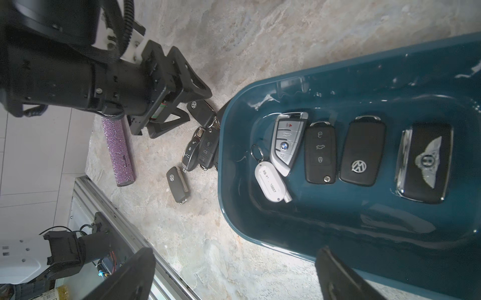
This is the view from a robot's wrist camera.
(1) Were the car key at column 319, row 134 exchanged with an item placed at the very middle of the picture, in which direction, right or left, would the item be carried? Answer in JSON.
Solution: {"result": "right"}
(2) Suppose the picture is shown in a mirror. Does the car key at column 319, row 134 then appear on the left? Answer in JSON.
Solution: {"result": "yes"}
